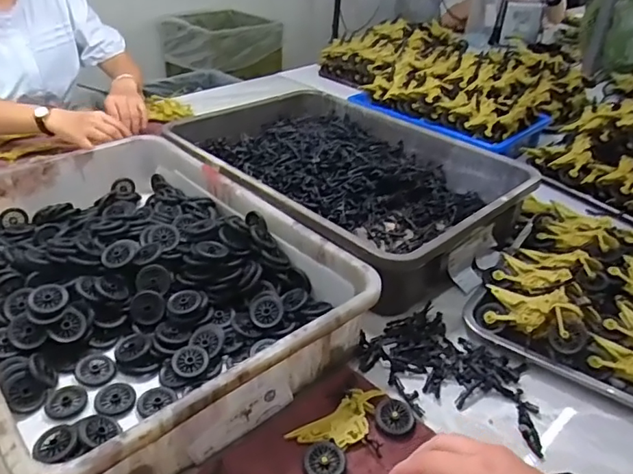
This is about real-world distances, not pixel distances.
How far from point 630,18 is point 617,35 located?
79mm

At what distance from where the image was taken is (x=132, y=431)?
38.1cm

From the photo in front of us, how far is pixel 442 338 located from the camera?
0.606 m

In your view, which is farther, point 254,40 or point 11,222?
point 254,40

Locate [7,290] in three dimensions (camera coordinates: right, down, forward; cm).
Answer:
(-32.9, 5.7, 56.0)

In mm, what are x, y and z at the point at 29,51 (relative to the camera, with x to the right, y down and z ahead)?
(-606, -391, 1109)

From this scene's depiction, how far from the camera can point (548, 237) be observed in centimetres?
74.5

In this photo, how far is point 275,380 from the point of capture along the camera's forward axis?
1.617 feet

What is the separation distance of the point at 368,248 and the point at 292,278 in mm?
109

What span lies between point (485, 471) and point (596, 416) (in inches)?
11.56

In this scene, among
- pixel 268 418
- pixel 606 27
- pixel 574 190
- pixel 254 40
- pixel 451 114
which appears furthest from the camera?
pixel 254 40

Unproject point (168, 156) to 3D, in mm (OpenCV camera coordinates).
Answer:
(-225, -122, 799)

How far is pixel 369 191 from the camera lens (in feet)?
2.722

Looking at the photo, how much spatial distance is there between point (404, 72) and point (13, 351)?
2.903ft

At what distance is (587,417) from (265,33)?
2.230 m

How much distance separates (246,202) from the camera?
67.9 cm

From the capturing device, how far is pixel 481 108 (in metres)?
0.990

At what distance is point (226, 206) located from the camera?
72.6 centimetres

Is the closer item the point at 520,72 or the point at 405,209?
the point at 405,209

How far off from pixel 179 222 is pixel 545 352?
45.9 centimetres

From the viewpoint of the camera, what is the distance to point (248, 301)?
61.3 centimetres

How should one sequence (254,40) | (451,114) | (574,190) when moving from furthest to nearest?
(254,40), (451,114), (574,190)

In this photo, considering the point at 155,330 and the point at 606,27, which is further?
the point at 606,27
